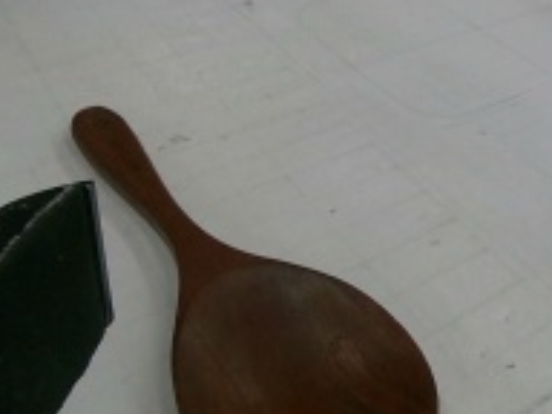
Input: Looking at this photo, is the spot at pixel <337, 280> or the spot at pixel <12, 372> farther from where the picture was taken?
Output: the spot at pixel <337, 280>
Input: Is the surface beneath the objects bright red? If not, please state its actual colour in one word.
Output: White
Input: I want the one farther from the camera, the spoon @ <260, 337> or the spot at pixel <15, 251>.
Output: the spoon @ <260, 337>
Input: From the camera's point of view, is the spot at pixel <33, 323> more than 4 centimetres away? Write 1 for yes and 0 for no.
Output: 1
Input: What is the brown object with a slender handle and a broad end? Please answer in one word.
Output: Spoon
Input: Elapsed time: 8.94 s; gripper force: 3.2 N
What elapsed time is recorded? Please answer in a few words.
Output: 8.94 s
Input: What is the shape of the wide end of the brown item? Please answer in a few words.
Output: Broad and rounded
